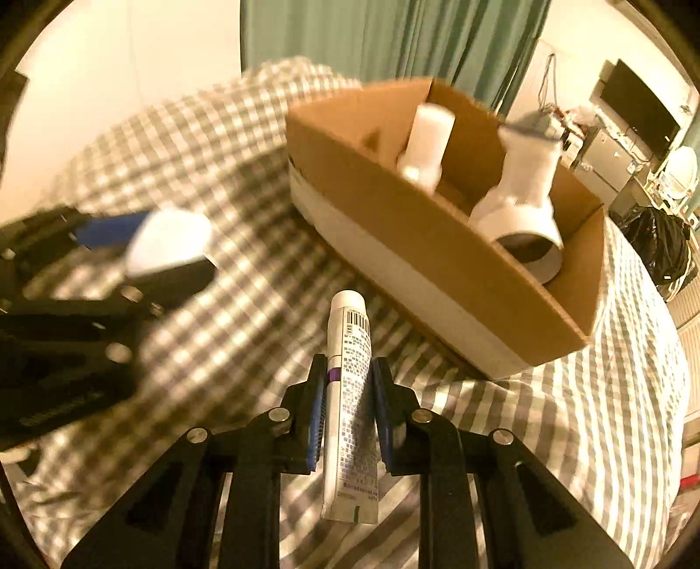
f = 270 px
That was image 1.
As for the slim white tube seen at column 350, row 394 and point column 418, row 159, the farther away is point column 418, row 159.
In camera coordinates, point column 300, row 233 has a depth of 220 millimetres.
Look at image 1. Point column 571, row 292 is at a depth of 136 millimetres.
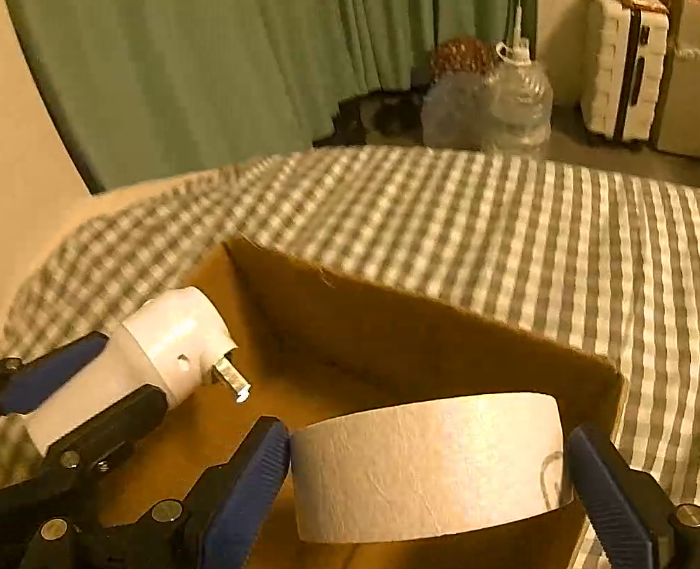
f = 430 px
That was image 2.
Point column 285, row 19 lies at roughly 1382 millimetres from the camera.
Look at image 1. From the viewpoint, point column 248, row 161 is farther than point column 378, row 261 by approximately 35 millimetres.
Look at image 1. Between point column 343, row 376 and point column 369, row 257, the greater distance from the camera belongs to point column 369, row 257.
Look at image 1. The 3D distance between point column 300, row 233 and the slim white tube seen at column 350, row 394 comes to 159 millimetres.
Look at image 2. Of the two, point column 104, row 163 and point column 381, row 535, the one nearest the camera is point column 381, row 535.
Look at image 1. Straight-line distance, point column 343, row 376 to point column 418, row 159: 185 millimetres.
